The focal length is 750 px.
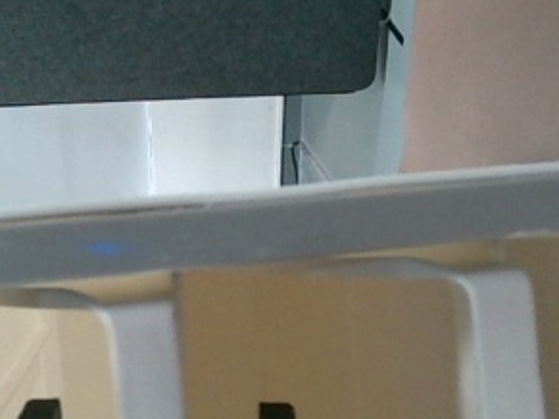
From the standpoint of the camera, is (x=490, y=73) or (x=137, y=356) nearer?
(x=137, y=356)

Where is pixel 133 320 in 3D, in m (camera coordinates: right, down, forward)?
(-0.026, 0.019, 0.129)

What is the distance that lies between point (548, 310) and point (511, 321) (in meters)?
0.033

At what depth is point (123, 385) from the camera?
130mm

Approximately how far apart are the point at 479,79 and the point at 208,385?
379mm

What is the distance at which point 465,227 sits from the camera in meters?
0.137

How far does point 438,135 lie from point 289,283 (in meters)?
0.398

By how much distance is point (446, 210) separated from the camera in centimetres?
13.5

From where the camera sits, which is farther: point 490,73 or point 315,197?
point 490,73

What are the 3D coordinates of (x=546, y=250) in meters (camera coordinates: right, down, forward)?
(0.057, 0.009, 0.167)

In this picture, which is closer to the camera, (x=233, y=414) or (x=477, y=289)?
(x=477, y=289)

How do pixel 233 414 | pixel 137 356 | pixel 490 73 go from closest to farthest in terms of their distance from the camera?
pixel 137 356
pixel 233 414
pixel 490 73

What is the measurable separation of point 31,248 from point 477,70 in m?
0.427

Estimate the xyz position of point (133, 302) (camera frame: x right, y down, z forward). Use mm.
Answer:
(-26, 16, 129)

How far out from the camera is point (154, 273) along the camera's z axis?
128 millimetres

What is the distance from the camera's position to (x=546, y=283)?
0.171 metres

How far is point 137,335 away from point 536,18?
0.366 meters

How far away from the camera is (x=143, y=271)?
0.126 m

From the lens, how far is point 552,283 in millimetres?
172

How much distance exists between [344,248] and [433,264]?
0.023 metres

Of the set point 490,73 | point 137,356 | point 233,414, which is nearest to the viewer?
point 137,356

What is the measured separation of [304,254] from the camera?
0.430ft

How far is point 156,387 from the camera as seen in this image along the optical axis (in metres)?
0.131
